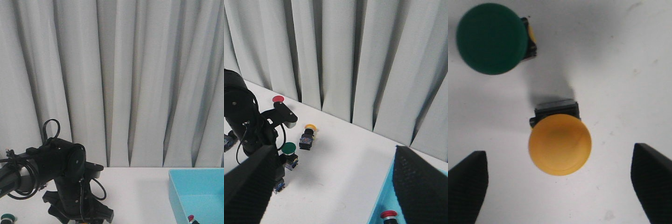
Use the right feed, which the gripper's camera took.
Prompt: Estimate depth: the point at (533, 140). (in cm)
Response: 14.5 centimeters

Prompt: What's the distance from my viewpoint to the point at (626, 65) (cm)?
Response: 21.0 centimeters

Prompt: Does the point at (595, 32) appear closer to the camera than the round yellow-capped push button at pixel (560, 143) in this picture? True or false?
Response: false

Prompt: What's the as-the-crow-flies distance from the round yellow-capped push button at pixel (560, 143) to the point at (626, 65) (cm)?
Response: 11.0 centimeters

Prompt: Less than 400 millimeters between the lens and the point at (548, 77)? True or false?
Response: true

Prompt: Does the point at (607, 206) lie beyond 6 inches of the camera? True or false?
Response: true

